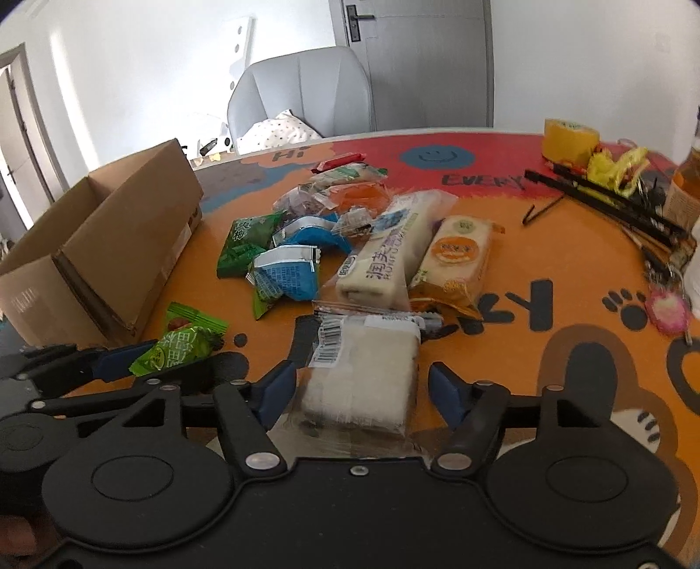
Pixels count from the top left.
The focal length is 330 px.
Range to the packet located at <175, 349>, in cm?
17.2
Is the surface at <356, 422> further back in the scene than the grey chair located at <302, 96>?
no
